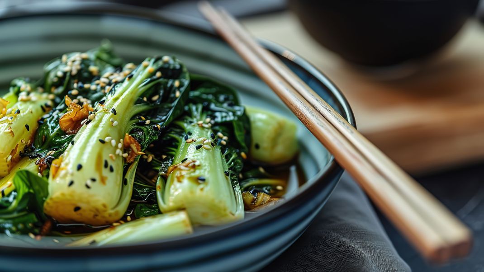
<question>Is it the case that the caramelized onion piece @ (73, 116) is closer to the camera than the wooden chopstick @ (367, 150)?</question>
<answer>No</answer>
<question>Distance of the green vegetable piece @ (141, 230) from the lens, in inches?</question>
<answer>13.8</answer>
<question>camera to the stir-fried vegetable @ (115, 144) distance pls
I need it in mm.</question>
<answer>382</answer>
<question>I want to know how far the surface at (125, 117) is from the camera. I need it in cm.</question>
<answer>40.2</answer>
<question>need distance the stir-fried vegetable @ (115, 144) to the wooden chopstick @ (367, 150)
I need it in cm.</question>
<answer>13.4</answer>
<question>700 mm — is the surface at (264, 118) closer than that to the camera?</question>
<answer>Yes</answer>
